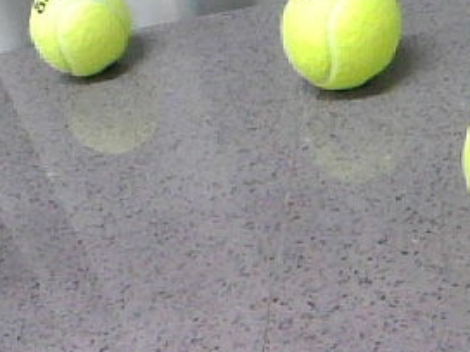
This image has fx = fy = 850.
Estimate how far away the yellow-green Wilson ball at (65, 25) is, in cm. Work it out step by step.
True size ≈ 6.7 cm
Edge pixels: (30, 25), (130, 25)
Size in pixels = 130 - 30 = 100 px
Depth = focal length × true size / size in pixels = 850 × 6.7 / 100 = 57.0 cm
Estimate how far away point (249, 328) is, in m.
0.36
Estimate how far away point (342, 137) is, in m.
0.46
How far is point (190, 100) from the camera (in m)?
0.54
